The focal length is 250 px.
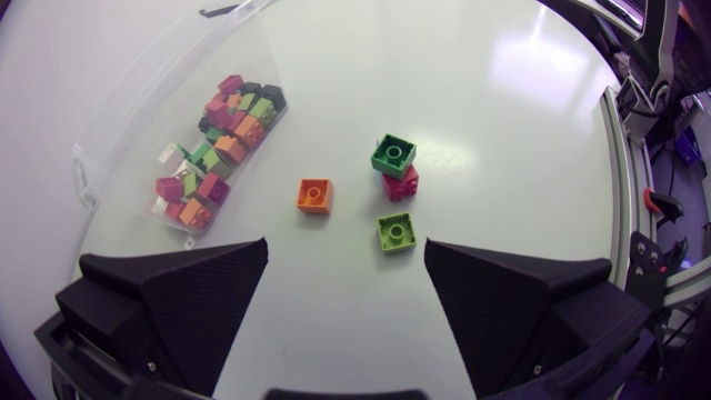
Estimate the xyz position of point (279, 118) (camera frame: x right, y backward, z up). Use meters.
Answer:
(-0.094, -0.344, 0.090)

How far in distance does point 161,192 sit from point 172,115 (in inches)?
3.12

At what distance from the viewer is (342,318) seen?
21.4cm

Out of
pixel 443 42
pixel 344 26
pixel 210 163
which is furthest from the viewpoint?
pixel 344 26

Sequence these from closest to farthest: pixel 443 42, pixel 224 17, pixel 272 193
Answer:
pixel 224 17
pixel 272 193
pixel 443 42

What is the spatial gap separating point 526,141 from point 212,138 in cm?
37.5

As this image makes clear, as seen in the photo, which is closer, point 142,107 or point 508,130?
point 142,107

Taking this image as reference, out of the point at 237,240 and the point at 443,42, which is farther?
the point at 443,42

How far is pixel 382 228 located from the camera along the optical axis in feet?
0.783

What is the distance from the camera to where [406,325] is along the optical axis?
0.655 feet

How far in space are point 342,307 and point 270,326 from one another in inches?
3.14

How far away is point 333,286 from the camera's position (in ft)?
0.755

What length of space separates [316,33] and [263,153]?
11.88 inches

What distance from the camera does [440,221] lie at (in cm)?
23.9

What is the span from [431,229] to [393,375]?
0.149 metres

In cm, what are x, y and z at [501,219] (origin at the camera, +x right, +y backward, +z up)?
(16.3, -22.5, -4.0)

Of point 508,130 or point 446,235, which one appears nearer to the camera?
point 446,235

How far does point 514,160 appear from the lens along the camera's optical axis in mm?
250

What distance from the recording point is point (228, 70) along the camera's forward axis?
227 mm

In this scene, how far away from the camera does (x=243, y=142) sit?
30.0 cm

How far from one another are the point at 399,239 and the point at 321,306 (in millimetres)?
99

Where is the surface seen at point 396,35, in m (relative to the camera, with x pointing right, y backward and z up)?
(0.094, -0.403, 0.270)

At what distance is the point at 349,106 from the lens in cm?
33.4
